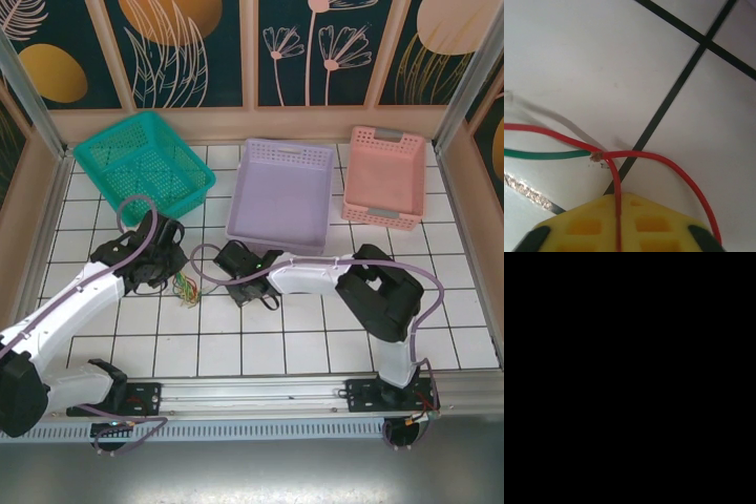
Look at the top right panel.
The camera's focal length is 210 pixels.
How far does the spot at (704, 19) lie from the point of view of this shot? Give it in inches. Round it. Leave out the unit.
4
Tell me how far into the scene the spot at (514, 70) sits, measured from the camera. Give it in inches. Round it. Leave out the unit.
3
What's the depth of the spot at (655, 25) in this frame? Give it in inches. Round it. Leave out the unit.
4
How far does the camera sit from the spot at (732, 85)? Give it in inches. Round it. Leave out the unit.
4
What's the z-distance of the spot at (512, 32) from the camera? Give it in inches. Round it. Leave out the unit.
3
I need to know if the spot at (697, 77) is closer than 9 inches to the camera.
Yes.
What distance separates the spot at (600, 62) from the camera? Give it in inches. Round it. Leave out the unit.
4
